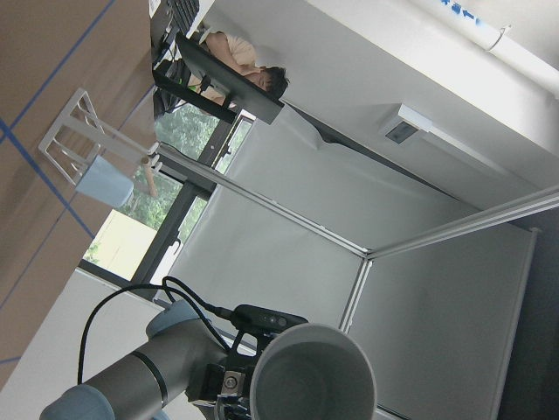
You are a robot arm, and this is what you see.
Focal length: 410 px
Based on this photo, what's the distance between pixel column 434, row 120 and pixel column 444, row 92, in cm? Around 26.7 cm.
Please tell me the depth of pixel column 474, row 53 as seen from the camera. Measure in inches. Around 94.6 in.
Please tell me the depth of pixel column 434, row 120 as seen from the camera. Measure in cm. Around 261.5 cm.
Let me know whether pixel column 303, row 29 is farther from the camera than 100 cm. Yes.
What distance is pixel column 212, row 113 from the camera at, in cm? Around 126.9 cm.
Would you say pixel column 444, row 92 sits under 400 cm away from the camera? Yes.
